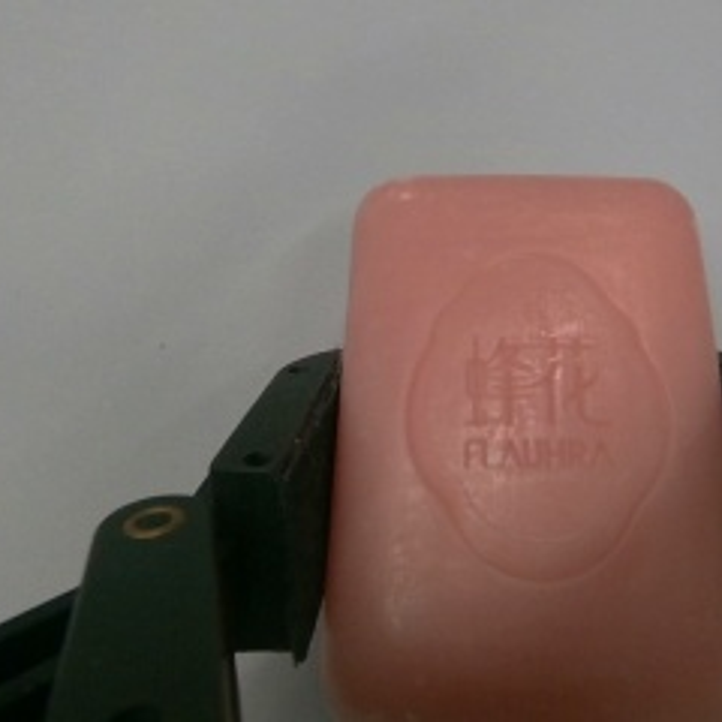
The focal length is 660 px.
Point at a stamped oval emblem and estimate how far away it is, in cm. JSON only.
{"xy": [536, 401], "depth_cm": 7.6}
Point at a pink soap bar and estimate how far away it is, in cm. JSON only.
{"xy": [543, 591], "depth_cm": 7.0}
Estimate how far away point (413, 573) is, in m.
0.07
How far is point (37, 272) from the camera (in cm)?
12.3
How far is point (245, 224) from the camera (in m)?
0.13
